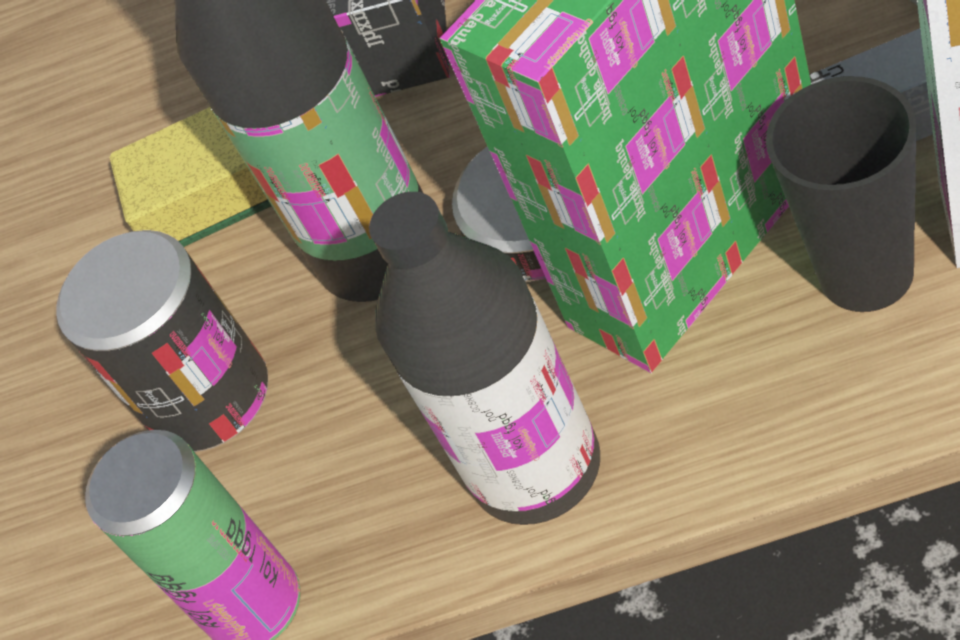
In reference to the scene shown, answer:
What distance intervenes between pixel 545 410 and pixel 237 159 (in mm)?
303

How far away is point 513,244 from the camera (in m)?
0.882

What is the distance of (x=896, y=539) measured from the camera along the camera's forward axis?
4.891ft

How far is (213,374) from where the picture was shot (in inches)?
34.12

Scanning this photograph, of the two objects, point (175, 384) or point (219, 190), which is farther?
point (219, 190)

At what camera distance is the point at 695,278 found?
843 mm

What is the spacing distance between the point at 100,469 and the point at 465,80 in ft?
0.778

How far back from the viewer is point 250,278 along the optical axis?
3.183 ft

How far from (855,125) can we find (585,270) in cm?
14.6

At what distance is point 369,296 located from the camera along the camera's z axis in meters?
0.930

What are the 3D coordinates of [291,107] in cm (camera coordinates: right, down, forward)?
(-9.1, -10.3, 80.9)

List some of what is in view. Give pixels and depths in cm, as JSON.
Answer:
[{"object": "box", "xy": [633, 147], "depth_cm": 75.1}, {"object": "bottle", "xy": [481, 365], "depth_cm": 71.3}]

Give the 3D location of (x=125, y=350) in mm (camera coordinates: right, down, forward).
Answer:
(-175, 15, 826)

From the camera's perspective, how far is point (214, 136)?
3.241ft

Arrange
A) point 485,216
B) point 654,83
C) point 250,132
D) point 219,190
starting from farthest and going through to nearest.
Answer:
1. point 219,190
2. point 485,216
3. point 250,132
4. point 654,83

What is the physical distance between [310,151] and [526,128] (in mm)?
154

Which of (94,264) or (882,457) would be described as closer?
(882,457)

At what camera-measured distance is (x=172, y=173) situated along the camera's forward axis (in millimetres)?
980
